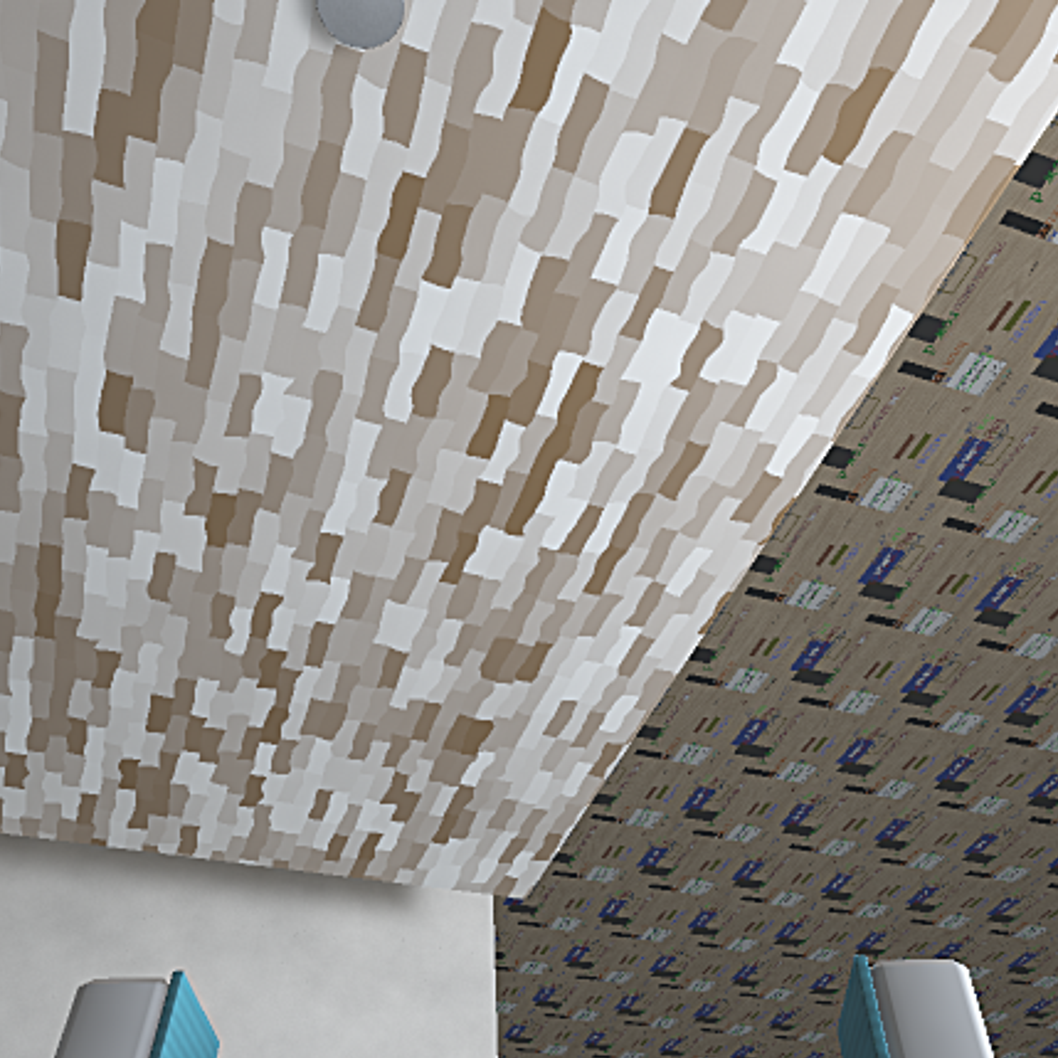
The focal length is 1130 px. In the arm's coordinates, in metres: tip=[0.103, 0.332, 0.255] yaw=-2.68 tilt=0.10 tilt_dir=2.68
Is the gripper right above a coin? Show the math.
Coin: pixel (361, 20)
Where the gripper would land: (480, 92)
Gap right in the picture ≈ -0.029 m
Gap up in the picture ≈ 0.021 m
Picture right, in the arm's axes = (cos(yaw), sin(yaw)) = (cos(-2.68), sin(-2.68)) = (-0.895, -0.445)
Picture up, in the arm's axes = (-sin(yaw), cos(yaw)) = (0.445, -0.895)
Move = gap right × picture right + gap up × picture up = -0.029 × (-0.895, -0.445) + 0.021 × (0.445, -0.895) = (0.035, -0.006) m
New position = tip + move = (0.103, 0.332) + (0.035, -0.006) = (0.138, 0.326) m
Length of the move = √(0.035² + (-0.006)²) = 0.036 m
Lined up (within 0.02 m)? 0.036 ≥ 0.02, so no
